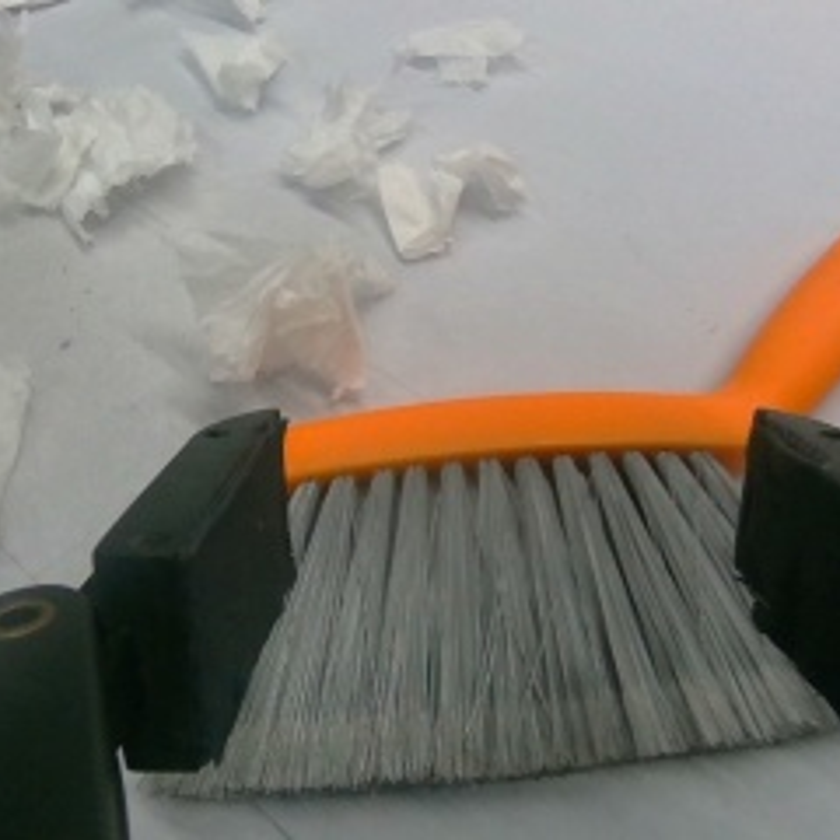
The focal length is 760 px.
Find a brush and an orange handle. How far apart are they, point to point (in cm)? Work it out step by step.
Brush: at (512, 638), depth: about 14.6 cm
Orange handle: at (827, 323), depth: about 19.5 cm
Gap in the image plane: about 10.8 cm
Depth gap = 19.5 - 14.6 = 4.9 cm
Straight-line distance = sqrt(gap in the image plane^2 + depth gap^2) = sqrt(10.8^2 + 4.9^2) = 11.9 cm
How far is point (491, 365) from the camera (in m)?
0.202
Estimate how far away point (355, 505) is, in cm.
16.3
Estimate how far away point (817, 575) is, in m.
0.083
